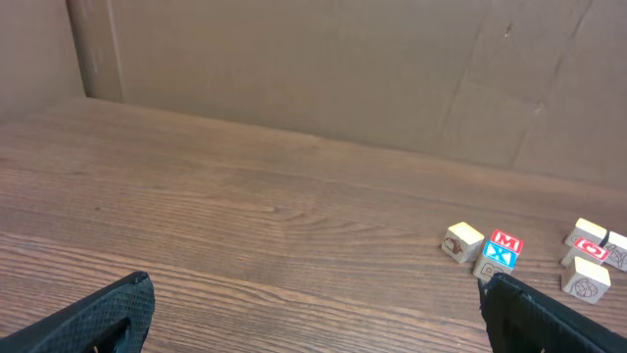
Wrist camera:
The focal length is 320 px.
The side-to-side move that centers the gripper on the red-edged block at (x=504, y=239) is 21 centimeters to the right.
The side-to-side move that centers the gripper on the pale block at (x=586, y=283) is 28 centimeters to the right.
Depth-wise, along the approach, the pale block at (x=586, y=283) lies in front of the fingers by 17 centimeters.
Only counting the approach direction, the red-edged block at (x=504, y=239) is forward of the fingertip plane by 22 centimeters.
